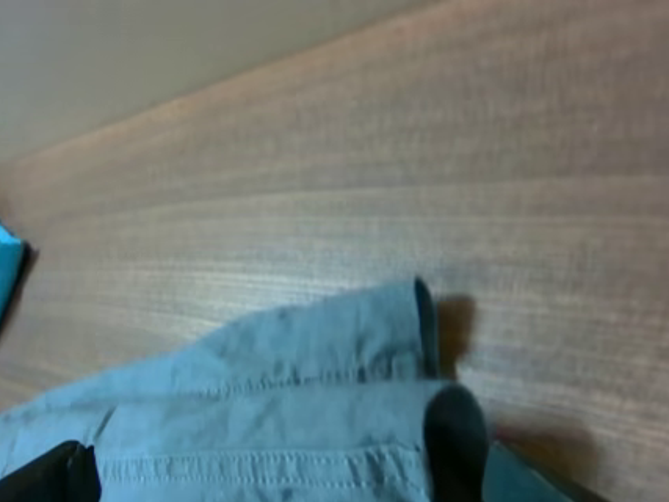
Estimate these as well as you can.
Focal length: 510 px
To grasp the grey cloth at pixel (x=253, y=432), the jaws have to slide left.
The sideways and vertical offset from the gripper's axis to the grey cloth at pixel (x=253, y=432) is 15 millimeters to the left and 63 millimeters down.
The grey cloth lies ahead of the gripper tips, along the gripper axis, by 82 millimeters.
